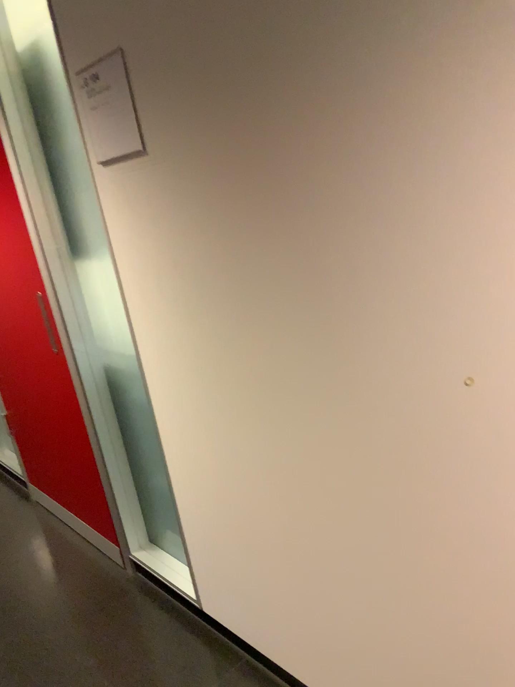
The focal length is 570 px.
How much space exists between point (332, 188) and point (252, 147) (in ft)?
0.64

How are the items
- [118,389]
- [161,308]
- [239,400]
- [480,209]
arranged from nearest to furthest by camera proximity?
1. [480,209]
2. [239,400]
3. [161,308]
4. [118,389]

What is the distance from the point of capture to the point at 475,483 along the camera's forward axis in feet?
2.99

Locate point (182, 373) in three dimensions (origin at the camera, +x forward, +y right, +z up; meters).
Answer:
(1.50, -0.19, -0.10)

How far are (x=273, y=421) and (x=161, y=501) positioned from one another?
1027 mm

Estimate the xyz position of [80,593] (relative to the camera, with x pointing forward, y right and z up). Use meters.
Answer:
(2.18, -0.67, -0.98)

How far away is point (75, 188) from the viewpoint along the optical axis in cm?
184

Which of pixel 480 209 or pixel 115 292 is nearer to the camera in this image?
pixel 480 209

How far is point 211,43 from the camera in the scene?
3.39 ft

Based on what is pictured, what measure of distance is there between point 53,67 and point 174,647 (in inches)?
73.3

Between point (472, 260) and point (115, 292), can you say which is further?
point (115, 292)

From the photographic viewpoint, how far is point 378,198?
87 cm

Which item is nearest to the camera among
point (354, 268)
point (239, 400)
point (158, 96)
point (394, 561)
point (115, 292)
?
point (354, 268)

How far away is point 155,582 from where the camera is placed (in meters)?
2.11

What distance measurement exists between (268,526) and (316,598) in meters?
0.20

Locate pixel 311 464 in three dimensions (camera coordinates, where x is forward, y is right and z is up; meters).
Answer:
(1.21, 0.12, -0.27)

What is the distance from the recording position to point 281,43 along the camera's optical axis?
3.02ft

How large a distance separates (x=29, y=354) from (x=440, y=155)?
210 centimetres

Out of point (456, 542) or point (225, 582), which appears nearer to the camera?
point (456, 542)

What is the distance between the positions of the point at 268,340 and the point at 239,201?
29 centimetres

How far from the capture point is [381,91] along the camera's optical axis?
2.67ft

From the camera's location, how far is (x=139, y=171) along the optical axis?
1.34 metres

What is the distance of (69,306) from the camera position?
1.98 m
